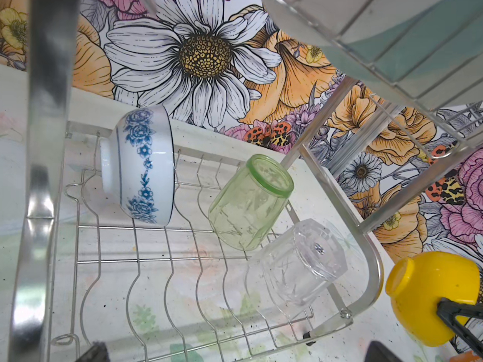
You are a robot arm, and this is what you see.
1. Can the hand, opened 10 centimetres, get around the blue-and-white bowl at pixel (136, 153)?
Yes
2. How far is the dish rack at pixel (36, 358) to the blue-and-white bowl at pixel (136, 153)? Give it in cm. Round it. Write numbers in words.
Fifteen centimetres
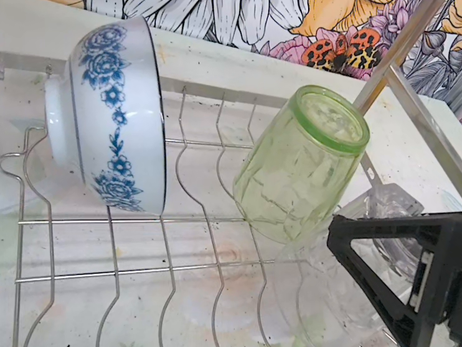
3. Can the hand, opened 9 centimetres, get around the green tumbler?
Yes
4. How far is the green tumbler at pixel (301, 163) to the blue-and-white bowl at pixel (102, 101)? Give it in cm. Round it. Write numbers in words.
Thirteen centimetres
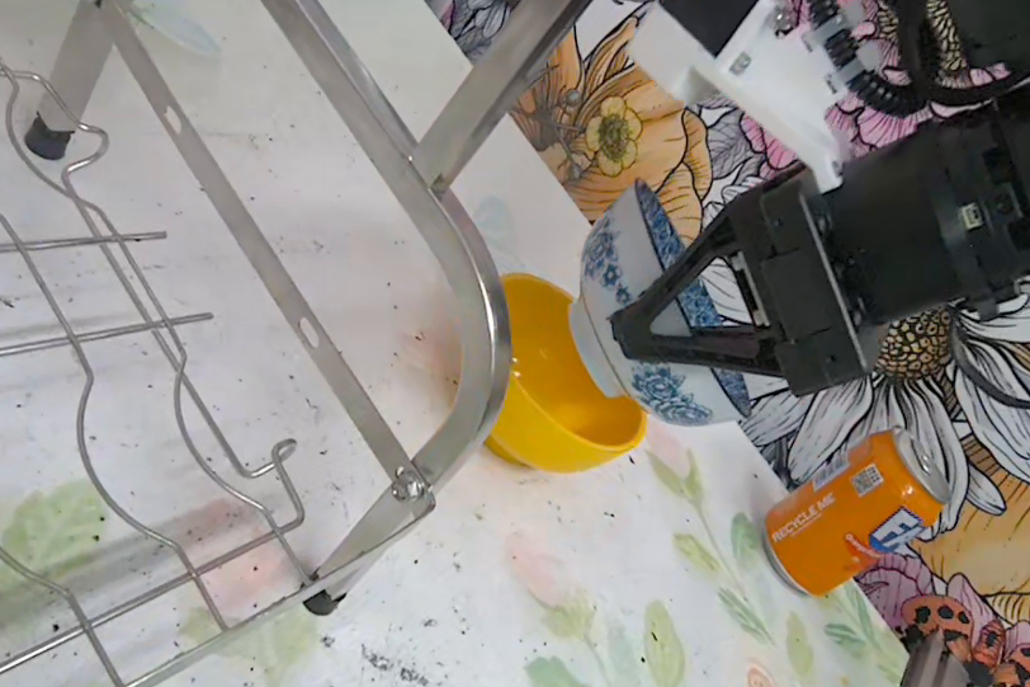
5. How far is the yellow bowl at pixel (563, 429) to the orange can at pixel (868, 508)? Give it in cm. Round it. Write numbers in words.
Twenty-four centimetres
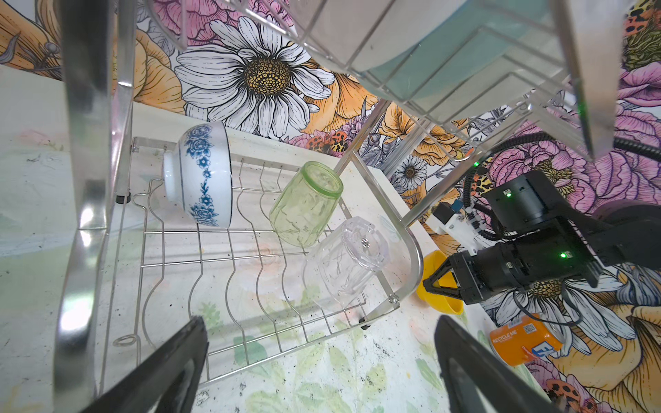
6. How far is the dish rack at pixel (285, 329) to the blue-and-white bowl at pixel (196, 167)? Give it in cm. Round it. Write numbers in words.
Twenty-one centimetres
